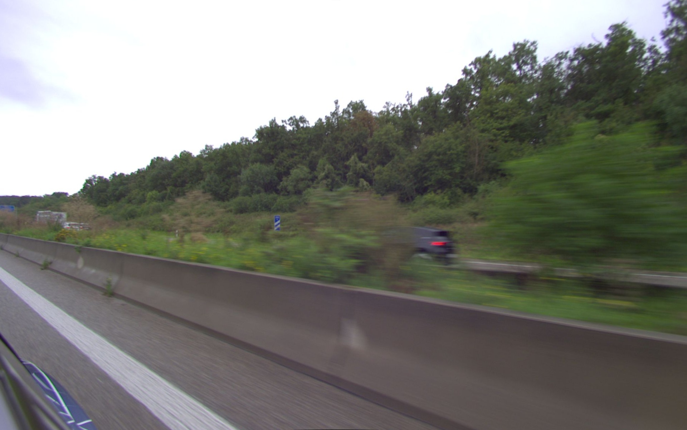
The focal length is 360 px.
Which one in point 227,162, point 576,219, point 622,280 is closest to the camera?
point 622,280

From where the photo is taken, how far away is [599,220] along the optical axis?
125 inches

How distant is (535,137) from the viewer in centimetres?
4088

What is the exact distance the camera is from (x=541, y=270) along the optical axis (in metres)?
3.71

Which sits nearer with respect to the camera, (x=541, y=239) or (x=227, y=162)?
(x=541, y=239)

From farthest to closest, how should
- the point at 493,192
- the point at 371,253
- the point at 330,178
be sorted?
the point at 330,178
the point at 493,192
the point at 371,253

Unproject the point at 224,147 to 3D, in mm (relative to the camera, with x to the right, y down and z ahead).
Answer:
(-23517, -13220, 73854)

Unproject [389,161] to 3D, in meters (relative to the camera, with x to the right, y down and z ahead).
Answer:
(7.01, -6.99, 48.89)

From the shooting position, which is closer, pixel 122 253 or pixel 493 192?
pixel 122 253

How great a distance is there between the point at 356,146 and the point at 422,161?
13475 mm

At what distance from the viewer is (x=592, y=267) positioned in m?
3.16

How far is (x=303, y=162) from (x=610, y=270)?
2395 inches

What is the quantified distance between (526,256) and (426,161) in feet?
130

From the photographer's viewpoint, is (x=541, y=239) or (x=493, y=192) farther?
(x=493, y=192)

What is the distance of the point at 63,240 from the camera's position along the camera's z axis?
11702 mm

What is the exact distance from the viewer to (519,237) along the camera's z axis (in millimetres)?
3761

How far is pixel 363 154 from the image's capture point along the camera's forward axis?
175ft

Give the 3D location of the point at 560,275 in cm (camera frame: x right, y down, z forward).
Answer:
(210, 57, 337)

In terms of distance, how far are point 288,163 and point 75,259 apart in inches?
2064

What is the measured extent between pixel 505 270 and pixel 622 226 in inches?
40.8

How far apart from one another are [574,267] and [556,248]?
0.23 m

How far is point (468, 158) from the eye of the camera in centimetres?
4276

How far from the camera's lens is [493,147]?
136 feet
